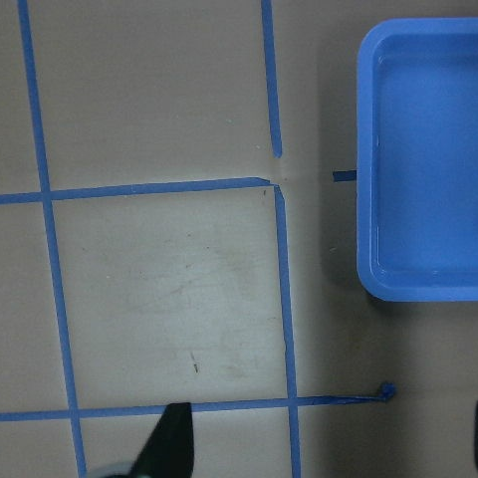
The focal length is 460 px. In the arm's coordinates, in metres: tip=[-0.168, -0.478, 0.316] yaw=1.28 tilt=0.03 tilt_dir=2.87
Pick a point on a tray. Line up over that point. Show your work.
Tray: at (471, 104)
Spot straight below the gripper: (314, 269)
Error right in the image: about 0.160 m
Error up in the image: about 0.164 m
Image right, in the arm's axes = (cos(yaw), sin(yaw)) = (cos(1.28), sin(1.28)) = (0.287, 0.958)
Image up, in the arm's axes = (-sin(yaw), cos(yaw)) = (-0.958, 0.287)
Move = error right * image right + error up * image up = 0.160 * (0.287, 0.958) + 0.164 * (-0.958, 0.287) = (-0.111, 0.200) m
New position = tip + move = (-0.168, -0.478) + (-0.111, 0.200) = (-0.279, -0.278) m
Length of the move = sqrt((-0.111)^2 + 0.200^2) = 0.229 m
Lined up before the move (within 0.02 m)? 0.229 >= 0.02, so no
